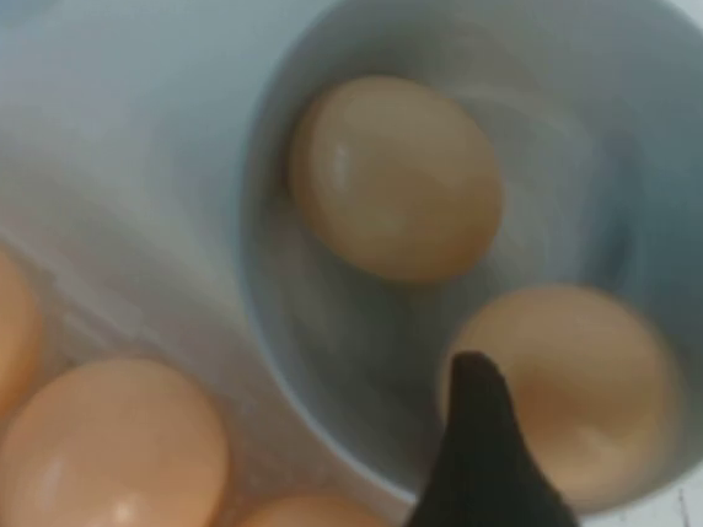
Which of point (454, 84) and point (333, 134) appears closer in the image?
point (333, 134)

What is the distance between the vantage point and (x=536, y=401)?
0.518 feet

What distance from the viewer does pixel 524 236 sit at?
0.694ft

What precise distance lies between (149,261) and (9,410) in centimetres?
5.6

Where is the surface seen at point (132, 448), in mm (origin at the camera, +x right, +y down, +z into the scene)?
(-44, 37, 148)

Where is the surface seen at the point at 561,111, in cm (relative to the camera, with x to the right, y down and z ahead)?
(5.9, -4.3, 21.0)

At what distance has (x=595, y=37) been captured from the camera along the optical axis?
0.635ft

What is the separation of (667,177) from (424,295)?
2.78 inches

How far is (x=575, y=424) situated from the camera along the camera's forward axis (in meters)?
0.157

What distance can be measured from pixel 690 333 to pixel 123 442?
0.131 m

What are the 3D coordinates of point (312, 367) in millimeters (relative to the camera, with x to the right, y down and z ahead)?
(-10, 27, 194)

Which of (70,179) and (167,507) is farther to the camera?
(70,179)

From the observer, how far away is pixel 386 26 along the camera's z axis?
0.186 m

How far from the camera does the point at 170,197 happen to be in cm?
20.7

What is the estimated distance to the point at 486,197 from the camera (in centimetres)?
18.3

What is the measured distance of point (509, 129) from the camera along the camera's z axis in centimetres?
20.8

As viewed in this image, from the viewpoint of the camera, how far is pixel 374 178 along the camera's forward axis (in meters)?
0.167

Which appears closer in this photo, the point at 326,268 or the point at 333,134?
the point at 333,134

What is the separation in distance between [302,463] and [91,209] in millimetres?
90

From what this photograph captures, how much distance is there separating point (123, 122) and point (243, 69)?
0.037m
